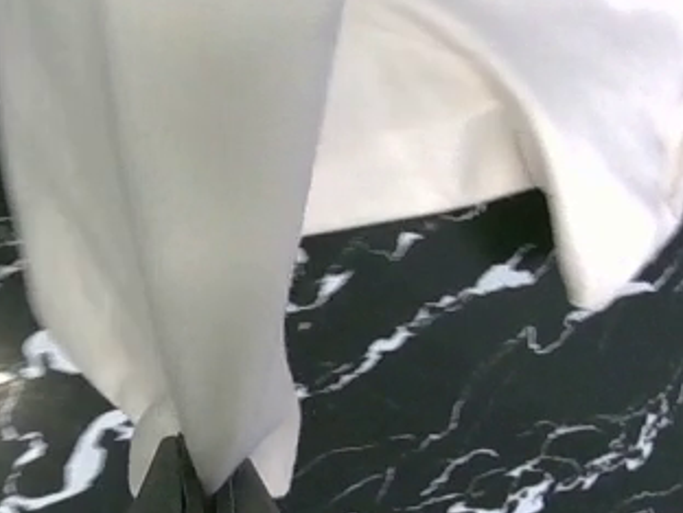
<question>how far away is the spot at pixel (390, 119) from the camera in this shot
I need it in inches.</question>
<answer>12.2 inches.</answer>
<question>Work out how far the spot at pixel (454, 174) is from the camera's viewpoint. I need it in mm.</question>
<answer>330 millimeters.</answer>
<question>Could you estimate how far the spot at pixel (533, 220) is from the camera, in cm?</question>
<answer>36.4 centimeters.</answer>
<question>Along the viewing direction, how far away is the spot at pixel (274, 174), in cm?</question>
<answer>13.6 centimeters.</answer>
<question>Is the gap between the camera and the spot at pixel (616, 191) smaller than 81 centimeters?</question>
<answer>Yes.</answer>
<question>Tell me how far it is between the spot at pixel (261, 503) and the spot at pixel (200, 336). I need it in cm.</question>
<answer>3.8 centimeters.</answer>
